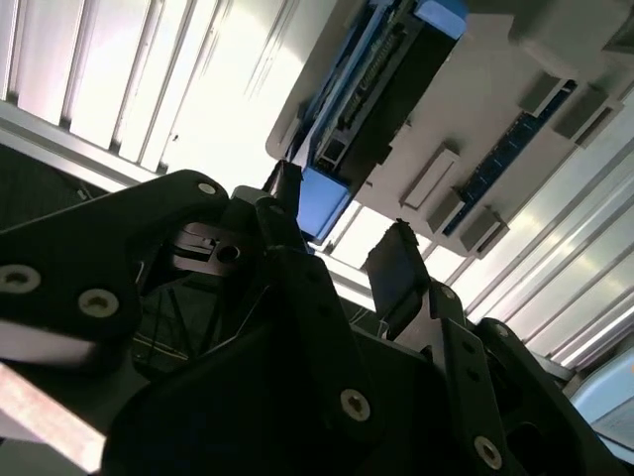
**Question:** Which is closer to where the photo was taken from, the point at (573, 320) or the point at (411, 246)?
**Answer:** The point at (411, 246).

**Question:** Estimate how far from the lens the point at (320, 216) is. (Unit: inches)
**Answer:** 6.5 in.

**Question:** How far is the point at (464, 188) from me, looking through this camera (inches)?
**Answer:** 12.4 in.

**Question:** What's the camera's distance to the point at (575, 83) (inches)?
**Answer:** 10.0 in.

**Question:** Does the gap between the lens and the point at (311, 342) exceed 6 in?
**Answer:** No.

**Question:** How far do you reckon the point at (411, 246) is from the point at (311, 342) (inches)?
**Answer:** 3.1 in.

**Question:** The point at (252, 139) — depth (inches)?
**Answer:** 12.3 in.

